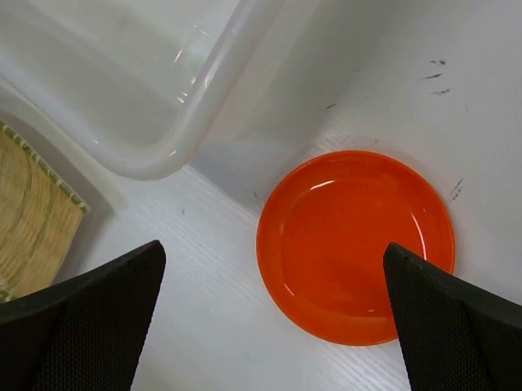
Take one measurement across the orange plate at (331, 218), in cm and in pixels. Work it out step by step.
Real size ≈ 15.1 cm
Opposite edges: (290, 317), (413, 170)
Size in the image = √((413 − 290)² + (317 − 170)²) = 192 px
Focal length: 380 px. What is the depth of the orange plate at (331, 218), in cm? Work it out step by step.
Distance = focal length × real size / size in the image = 380 × 15.1 / 192 = 29.9 cm
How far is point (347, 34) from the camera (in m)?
0.30
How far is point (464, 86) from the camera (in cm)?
27.9
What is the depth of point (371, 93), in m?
0.30
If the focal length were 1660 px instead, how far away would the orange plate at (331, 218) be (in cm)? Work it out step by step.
Distance = focal length × real size / size in the image = 1660 × 15.1 / 192 = 130.6 cm
